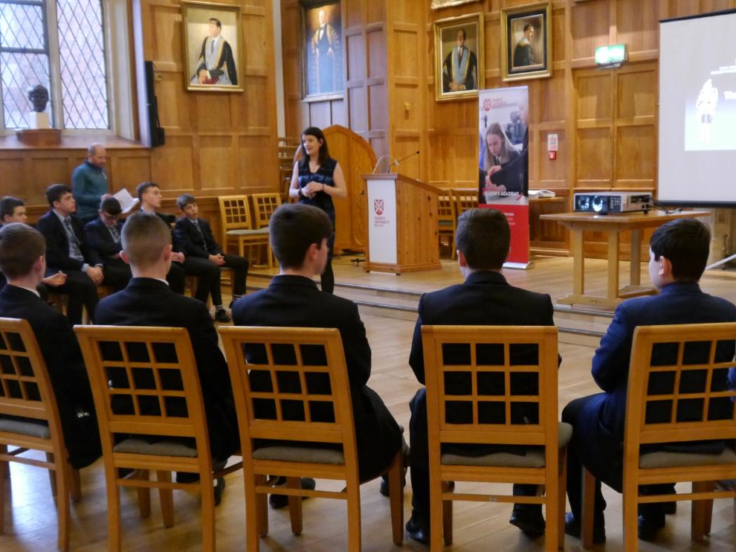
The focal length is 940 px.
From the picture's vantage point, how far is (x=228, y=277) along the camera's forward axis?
10.2m

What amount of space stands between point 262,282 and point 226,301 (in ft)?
1.71

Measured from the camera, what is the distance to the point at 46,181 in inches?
380

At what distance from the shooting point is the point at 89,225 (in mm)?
7158

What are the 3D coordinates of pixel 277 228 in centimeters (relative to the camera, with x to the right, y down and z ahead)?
(-29, -15, 301)

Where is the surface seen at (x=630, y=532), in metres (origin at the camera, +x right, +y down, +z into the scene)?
(0.73, 0.71, 2.57)

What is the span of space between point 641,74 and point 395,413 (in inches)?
255

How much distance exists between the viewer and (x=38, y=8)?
10.0 meters

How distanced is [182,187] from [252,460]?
26.5 feet

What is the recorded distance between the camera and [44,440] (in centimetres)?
309

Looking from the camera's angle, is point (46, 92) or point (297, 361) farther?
point (46, 92)

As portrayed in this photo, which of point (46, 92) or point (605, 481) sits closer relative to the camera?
point (605, 481)

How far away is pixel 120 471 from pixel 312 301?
1.37 metres

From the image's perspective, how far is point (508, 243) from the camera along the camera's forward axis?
2.81 meters

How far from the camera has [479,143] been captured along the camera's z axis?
9.92 metres

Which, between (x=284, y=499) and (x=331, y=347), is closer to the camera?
(x=331, y=347)

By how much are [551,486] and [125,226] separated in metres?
1.59

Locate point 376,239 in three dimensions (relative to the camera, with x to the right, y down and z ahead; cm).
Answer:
(9, -36, 956)

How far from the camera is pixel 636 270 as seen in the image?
8.08 m

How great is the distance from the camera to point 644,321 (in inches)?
106

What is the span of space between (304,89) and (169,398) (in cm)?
1097

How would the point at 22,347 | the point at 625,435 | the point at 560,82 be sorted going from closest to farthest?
1. the point at 625,435
2. the point at 22,347
3. the point at 560,82

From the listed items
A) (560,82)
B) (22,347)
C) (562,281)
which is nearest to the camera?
(22,347)
